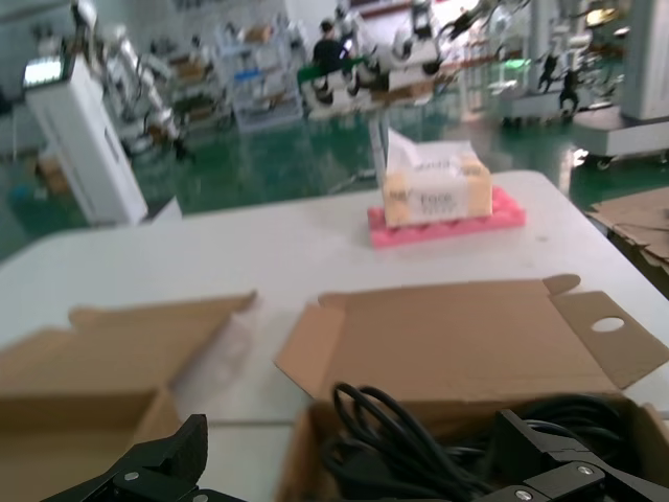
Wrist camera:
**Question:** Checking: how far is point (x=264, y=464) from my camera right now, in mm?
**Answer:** 345

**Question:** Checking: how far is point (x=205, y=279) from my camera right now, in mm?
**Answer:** 659

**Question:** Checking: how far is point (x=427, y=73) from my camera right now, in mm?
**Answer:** 1721

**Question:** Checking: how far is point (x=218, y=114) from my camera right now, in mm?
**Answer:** 5498

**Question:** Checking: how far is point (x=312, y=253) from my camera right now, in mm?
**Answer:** 660

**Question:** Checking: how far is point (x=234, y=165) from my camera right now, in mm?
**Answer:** 4003

